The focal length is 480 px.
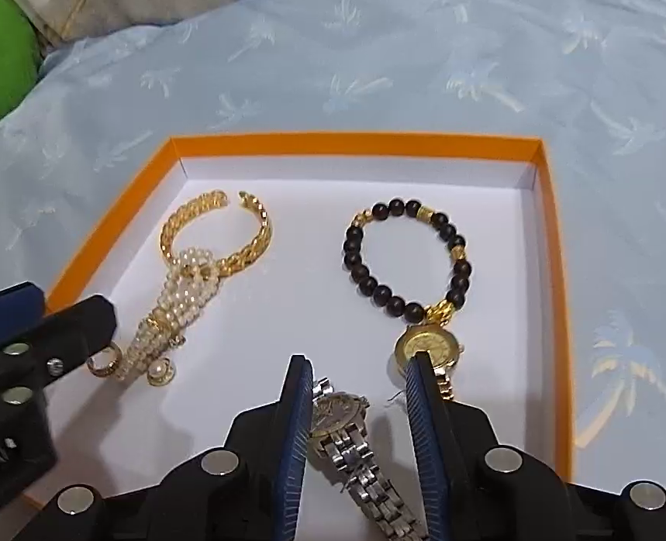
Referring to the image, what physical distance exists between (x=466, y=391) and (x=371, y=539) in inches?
2.46

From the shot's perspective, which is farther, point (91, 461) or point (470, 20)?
point (470, 20)

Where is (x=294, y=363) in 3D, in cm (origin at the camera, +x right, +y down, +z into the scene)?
(-1.0, 2.3, 11.9)

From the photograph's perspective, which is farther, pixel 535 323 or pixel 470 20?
pixel 470 20

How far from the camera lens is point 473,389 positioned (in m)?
0.164

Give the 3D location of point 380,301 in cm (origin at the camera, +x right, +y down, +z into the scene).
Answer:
(1.9, 1.3, 19.5)

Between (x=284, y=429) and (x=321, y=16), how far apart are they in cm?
35.2

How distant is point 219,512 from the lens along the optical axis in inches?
2.83

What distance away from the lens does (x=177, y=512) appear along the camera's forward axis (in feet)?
0.219

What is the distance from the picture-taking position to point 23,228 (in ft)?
0.943

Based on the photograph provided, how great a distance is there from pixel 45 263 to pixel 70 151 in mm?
128

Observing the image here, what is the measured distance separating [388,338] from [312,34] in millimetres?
273

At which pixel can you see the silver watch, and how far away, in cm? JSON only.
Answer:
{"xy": [357, 449], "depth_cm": 14.3}

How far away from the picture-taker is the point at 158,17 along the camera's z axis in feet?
1.518

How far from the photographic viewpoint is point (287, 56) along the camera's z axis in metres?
0.352

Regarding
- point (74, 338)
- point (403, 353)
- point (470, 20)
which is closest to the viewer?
point (74, 338)

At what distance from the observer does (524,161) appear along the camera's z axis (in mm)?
217

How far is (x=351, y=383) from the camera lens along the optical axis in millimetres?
176
